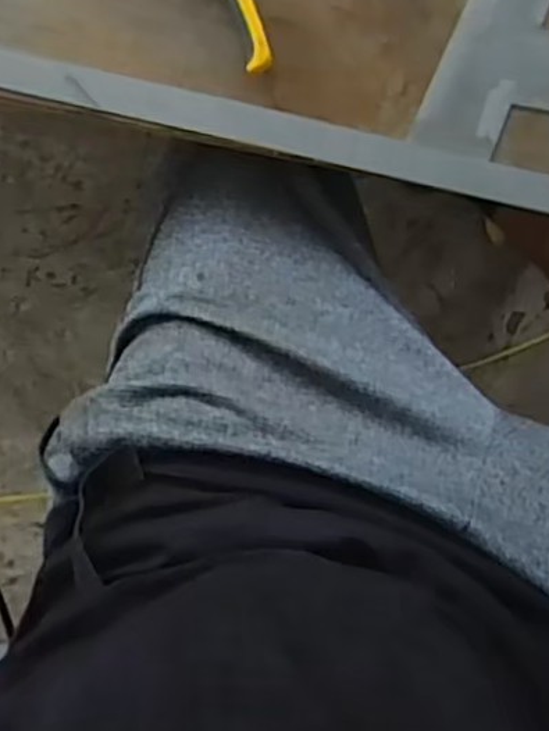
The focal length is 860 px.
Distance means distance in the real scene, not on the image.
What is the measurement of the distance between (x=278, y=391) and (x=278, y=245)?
10.3 cm

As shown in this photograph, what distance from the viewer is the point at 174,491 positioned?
1.722 feet

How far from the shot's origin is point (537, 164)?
0.572 meters

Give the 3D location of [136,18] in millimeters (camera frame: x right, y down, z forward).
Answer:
(-89, -225, 538)

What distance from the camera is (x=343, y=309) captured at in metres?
0.588

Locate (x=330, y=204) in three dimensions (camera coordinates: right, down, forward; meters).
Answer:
(0.041, -0.119, 0.617)

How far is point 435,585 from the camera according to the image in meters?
0.503

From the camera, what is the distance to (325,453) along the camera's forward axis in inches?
21.30

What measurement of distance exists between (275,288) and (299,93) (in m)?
0.131

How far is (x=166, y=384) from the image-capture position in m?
0.554

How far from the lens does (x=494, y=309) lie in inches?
53.54

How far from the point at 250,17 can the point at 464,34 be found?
0.145 metres

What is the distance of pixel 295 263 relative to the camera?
589 millimetres

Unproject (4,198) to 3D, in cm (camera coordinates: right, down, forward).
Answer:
(-40.0, -25.4, 129.0)

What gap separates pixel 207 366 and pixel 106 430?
0.073 m

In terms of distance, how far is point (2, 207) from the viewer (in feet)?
4.238

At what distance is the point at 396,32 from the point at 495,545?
334 mm

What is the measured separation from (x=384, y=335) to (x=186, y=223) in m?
0.156
